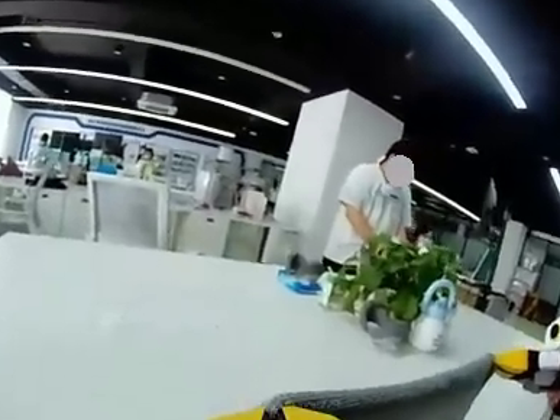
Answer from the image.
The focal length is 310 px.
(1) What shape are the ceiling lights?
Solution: Long, thin strips
(2) What distance separates the potted plant at (391, 296) from the camera? Round it.
Solution: 79 cm
(3) farther from camera: the white-and-blue spray bottle at (427, 319) or point (323, 225)?
Solution: point (323, 225)
(4) Estimate how far from the lens the white table at (51, 351) is. Round it.
Solution: 35 cm
(5) Give me the range from the camera to the chair at (123, 228). Round it.
Solution: 127 cm
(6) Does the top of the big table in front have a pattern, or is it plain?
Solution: Plain, with no pattern
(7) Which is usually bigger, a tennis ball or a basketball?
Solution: A basketball
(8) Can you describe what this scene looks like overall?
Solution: This is a large indoor office-like space with a dark ceiling and long strips of white lights. A person in a light short-sleeved shirt stands behind a big white table that holds a leafy plant, a bottle and a few small items. Chairs, desks and other people can be seen in the background.
